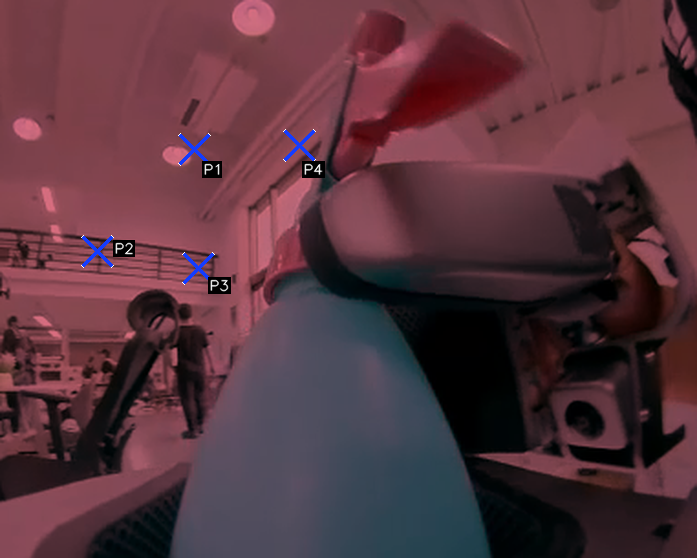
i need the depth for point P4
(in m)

4.48 m

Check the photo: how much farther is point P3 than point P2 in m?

1.49 m

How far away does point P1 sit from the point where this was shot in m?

4.87 m

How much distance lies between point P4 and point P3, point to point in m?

3.32 m

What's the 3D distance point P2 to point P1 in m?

2.72 m

